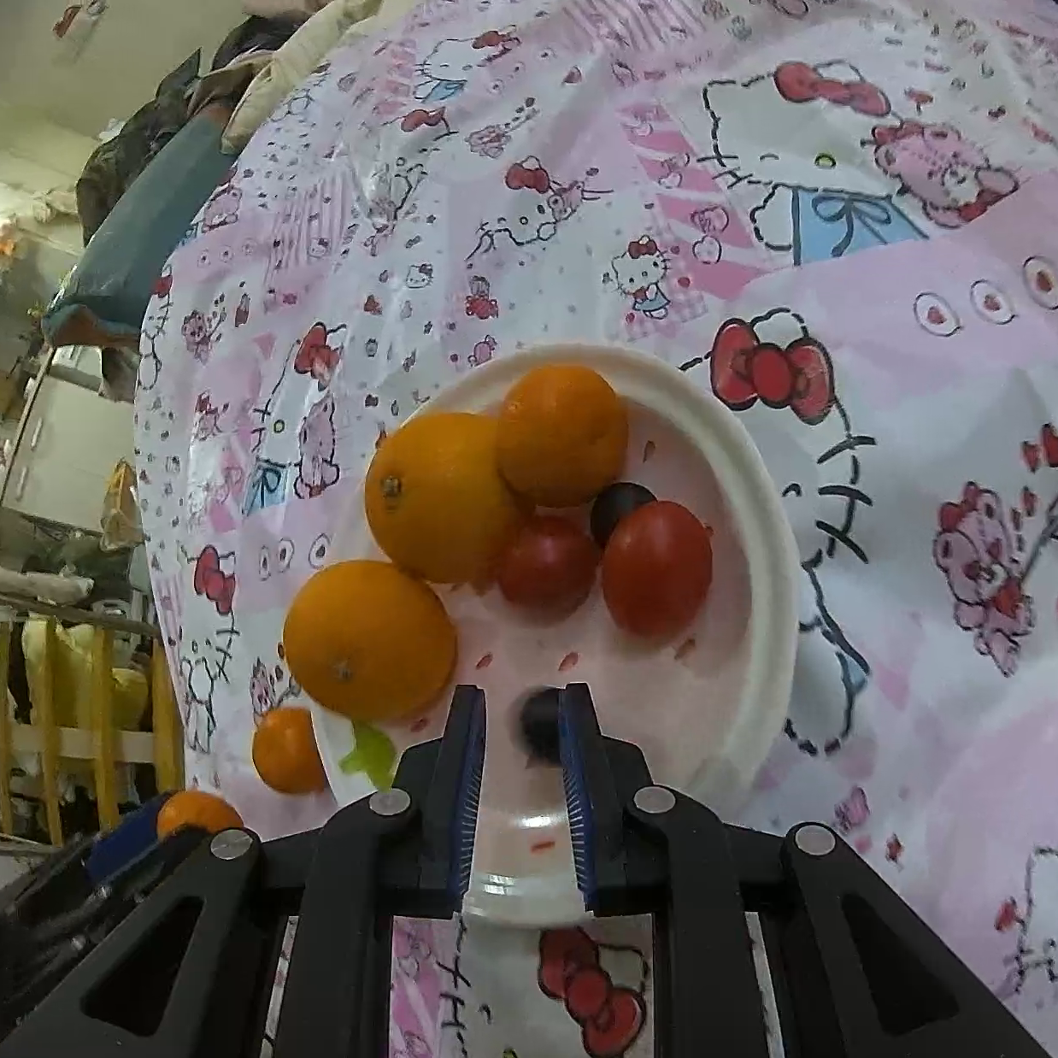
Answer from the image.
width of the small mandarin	1.6 inches
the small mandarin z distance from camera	6.0 inches
